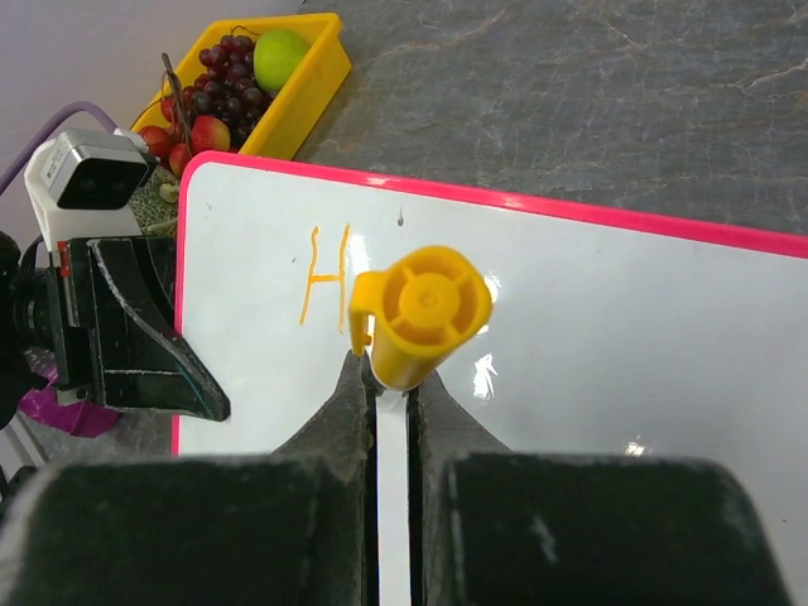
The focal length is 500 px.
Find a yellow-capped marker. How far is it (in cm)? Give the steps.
Location: (431, 303)
Edge pixels: (379, 271), (451, 352)
Size in pixels = sqrt((451 - 379)^2 + (352 - 271)^2) = 108 px
Physical size: about 1.3 cm
Distance = focal length * physical size / size in pixels = 500 * 1.3 / 108 = 6.0 cm
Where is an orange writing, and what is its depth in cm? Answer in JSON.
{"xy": [316, 278], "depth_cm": 22.4}
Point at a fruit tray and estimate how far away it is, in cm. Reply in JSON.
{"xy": [301, 101], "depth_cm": 52.8}
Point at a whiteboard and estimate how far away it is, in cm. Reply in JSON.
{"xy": [644, 335], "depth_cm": 15.5}
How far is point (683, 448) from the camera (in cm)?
15.2
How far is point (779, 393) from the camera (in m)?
0.138
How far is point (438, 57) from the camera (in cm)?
52.6
